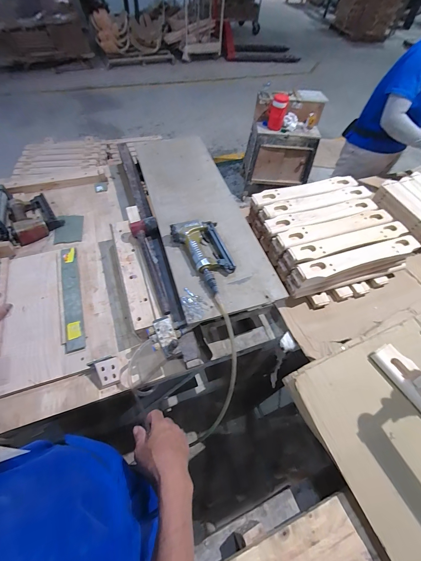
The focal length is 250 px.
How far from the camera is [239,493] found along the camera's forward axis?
3.513ft

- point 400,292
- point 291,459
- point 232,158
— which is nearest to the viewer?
point 400,292

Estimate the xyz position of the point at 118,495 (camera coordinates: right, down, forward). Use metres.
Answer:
(-0.132, 0.310, 0.366)

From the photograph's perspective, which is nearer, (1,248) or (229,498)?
(1,248)

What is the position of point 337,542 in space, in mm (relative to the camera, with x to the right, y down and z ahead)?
(268, 552, 534)

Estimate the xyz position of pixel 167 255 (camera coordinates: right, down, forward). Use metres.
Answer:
(-0.126, -0.072, 0.739)

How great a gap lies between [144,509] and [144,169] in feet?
3.377

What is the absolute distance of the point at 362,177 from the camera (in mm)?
1385

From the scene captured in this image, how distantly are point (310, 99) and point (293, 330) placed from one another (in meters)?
1.813

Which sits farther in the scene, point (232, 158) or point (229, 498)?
point (232, 158)

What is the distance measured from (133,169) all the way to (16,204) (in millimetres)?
487

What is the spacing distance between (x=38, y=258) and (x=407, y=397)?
1190 mm

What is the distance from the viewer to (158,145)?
40.85 inches

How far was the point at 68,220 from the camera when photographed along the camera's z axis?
3.246 feet

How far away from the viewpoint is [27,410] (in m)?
0.609

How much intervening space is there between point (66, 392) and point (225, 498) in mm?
882

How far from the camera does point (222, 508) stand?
3.425 ft

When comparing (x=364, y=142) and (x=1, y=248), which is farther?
(x=364, y=142)

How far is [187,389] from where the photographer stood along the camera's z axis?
115.8cm

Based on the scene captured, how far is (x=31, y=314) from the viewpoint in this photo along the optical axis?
0.751 m

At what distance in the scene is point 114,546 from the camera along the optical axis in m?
0.267

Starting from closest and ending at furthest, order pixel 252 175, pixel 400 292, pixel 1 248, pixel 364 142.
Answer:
pixel 1 248, pixel 400 292, pixel 364 142, pixel 252 175

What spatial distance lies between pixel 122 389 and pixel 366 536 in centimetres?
62.3
